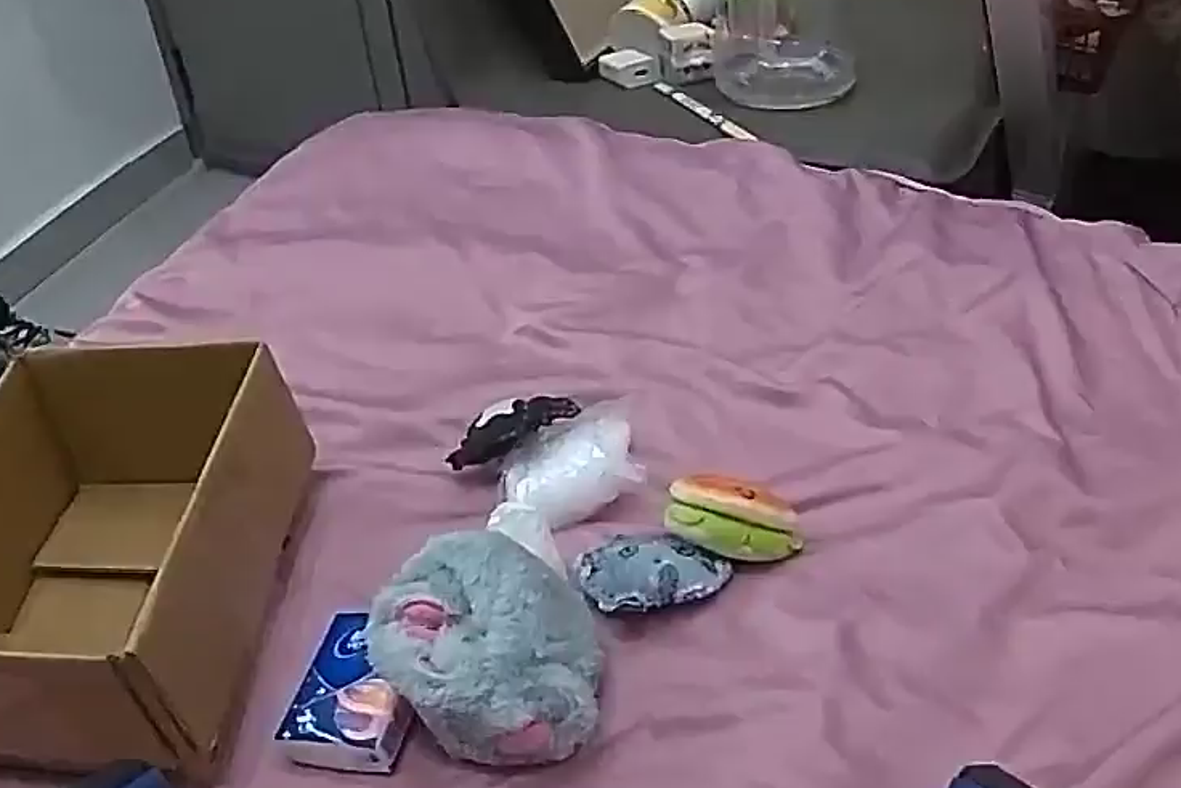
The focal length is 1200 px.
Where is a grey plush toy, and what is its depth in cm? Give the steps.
Location: (485, 637)
Edges: (412, 559), (582, 747)
Size in the image = √((582 - 412)² + (747 - 559)²) = 253 px
Actual size ≈ 10.5 cm
Depth = focal length · actual size / size in the image = 1200 · 10.5 / 253 = 49.8 cm
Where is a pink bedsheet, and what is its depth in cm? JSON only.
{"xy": [1109, 557], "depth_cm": 51.5}
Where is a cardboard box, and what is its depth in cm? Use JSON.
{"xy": [66, 609], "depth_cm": 59.6}
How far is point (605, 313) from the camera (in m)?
0.71
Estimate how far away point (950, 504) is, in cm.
54.4
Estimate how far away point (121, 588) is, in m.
0.60
